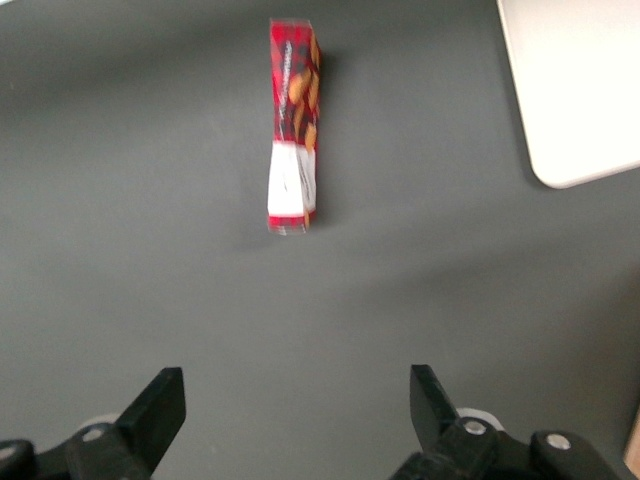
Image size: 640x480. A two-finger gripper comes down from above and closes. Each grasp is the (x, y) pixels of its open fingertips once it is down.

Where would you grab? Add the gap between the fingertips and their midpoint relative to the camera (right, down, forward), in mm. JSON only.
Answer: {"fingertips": [[257, 122], [323, 118]], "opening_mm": 71, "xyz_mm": [-34, -132, 411]}

